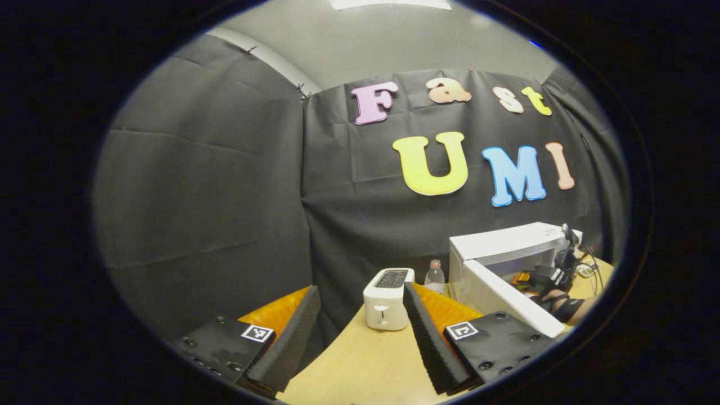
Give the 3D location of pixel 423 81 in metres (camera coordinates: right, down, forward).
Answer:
(0.406, -0.899, 0.838)

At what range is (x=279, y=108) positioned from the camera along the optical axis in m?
0.817

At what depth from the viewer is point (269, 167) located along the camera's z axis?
72.1 centimetres

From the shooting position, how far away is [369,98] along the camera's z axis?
0.936 meters

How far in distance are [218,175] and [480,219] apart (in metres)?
1.092

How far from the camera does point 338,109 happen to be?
97.2cm

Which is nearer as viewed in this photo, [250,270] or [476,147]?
[250,270]

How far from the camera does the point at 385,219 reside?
0.799 m

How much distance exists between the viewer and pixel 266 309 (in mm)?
92

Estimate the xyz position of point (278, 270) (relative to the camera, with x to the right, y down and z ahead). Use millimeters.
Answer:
(-341, 307, 646)

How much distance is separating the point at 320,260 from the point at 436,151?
0.851 metres

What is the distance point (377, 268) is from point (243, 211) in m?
0.652

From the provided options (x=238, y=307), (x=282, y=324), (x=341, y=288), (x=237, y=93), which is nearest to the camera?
(x=282, y=324)

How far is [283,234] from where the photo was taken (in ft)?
2.370

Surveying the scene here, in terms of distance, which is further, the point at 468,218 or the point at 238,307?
the point at 468,218

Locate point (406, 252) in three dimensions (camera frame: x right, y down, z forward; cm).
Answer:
(20.7, 23.9, 76.6)

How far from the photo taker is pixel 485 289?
0.243 meters

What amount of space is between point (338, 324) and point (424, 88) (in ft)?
5.790

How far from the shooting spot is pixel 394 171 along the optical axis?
2.643 ft

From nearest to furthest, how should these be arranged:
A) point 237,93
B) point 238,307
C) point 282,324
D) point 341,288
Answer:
point 282,324 → point 238,307 → point 237,93 → point 341,288

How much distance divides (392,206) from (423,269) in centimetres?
35.8

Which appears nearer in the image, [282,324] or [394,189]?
[282,324]

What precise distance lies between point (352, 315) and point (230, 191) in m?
0.957
